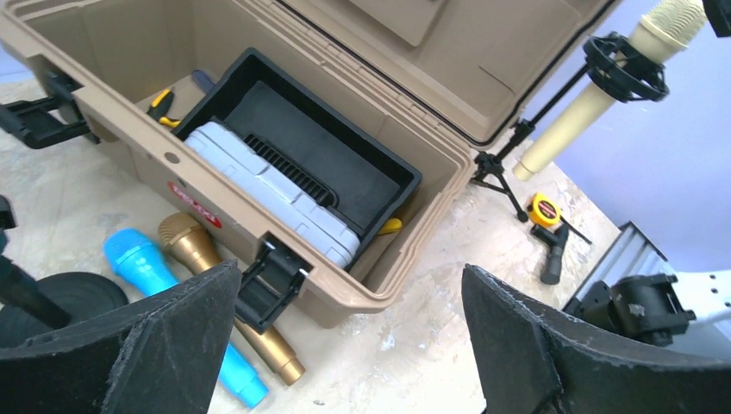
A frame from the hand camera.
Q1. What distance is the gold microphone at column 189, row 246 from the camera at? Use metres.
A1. 0.412

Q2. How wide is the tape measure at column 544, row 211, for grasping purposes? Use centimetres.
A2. 6.3

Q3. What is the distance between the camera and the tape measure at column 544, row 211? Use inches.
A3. 26.3

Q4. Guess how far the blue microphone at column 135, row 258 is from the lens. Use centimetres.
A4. 38.3

